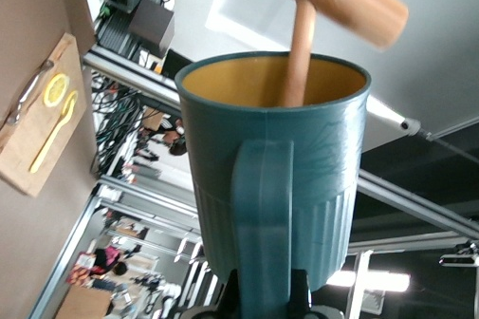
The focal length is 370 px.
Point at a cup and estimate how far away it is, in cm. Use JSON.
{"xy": [274, 195], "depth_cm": 10.6}
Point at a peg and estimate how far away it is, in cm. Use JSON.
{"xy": [298, 50], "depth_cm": 16.5}
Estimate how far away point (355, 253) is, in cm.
165.1
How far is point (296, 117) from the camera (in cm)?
11.4
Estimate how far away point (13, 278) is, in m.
1.027
